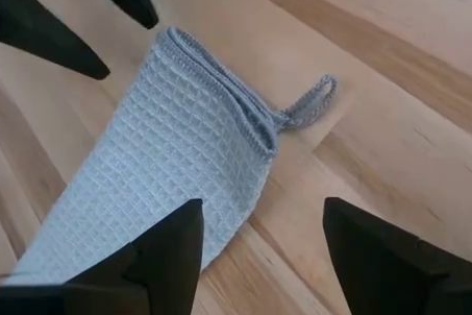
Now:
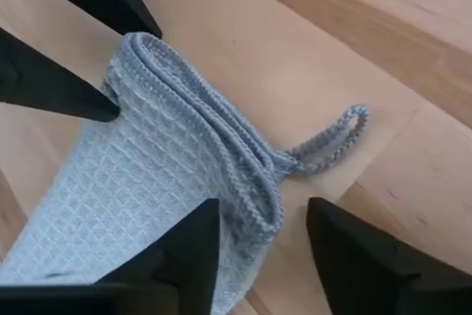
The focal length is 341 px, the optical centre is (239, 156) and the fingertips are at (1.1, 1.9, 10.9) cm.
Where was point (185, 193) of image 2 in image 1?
[205, 145]
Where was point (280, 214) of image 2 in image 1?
[277, 146]
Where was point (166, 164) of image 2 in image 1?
[190, 123]
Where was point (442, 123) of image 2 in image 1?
[386, 87]
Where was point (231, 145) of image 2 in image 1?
[243, 104]
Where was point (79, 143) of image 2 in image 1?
[121, 111]
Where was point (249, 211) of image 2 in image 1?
[256, 142]
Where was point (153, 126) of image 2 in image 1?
[183, 94]
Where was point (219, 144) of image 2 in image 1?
[234, 102]
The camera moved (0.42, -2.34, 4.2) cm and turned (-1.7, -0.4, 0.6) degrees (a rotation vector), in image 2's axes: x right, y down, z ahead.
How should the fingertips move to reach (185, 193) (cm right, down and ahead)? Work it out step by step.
In image 1: (205, 145)
Lens distortion: small
With the camera's turn undone = (205, 145) rotated by (1.7, 0.4, -0.6) degrees = (207, 135)
Shift in y = 135 − 193 = -58 px
Pixels from centre = 135 − 156 = -21 px
Depth = (focal length × move down − pixels from centre × move ahead) ÷ shift = (341 × (-2.34) − (-21) × 4.2) ÷ (-58) = (-797.94 − (-88.2)) ÷ (-58) = -709.74 ÷ (-58) = 12.2 cm
Right of the camera = (x − centre x) × depth ÷ focal length = (185 − 239) × 12.2 ÷ 341 = -1.9 cm
Down from the camera = (y − centre y) × depth ÷ focal length = (193 − 156) × 12.2 ÷ 341 = 1.3 cm
Offset = (right, down, depth) − fingertips = (-1.9, 1.3, 12.2) − (1.1, 1.9, 10.9) = (-3.0, -0.6, 1.3) cm
Is that point where the fingertips would close? maybe
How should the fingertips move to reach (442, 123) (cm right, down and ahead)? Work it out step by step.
In image 1: (386, 87)
Lens distortion: small
With the camera's turn undone = (386, 87) rotated by (1.7, 0.4, -0.6) degrees = (389, 75)
Shift in x = 389 − 442 = -53 px
Pixels from centre = 389 − 239 = 150 px
Depth = (focal length × move right − pixels from centre × move ahead) ÷ shift = (341 × 0.42 − 150 × 4.2) ÷ (-53) = (143.22 − 630) ÷ (-53) = -486.78 ÷ (-53) = 9.2 cm
Right of the camera = (x − centre x) × depth ÷ focal length = (442 − 239) × 9.2 ÷ 341 = 5.5 cm
Down from the camera = (y − centre y) × depth ÷ focal length = (123 − 156) × 9.2 ÷ 341 = -0.9 cm
Offset = (right, down, depth) − fingertips = (5.5, -0.9, 9.2) − (1.1, 1.9, 10.9) = (4.4, -2.8, -1.7) cm
Is that point where the fingertips would close? no
